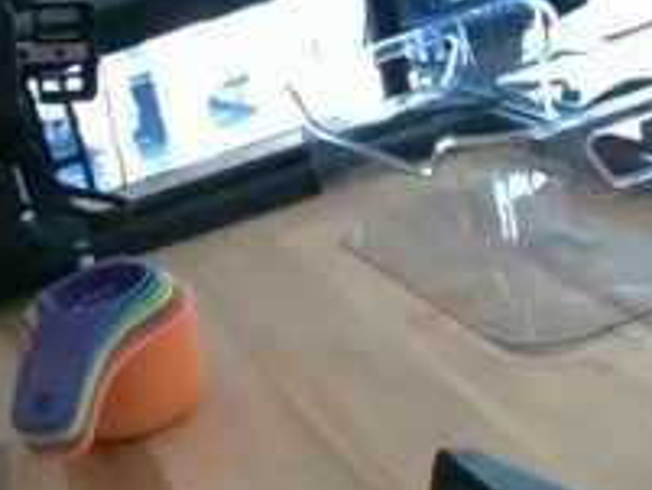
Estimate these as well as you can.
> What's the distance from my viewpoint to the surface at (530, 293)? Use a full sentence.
The camera is separated from the surface at (530, 293) by 0.568 meters.
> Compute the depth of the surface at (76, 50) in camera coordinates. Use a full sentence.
In camera coordinates, the surface at (76, 50) has a depth of 0.577 meters.
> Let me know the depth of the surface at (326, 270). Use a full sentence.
The surface at (326, 270) sits 0.655 meters from the camera.
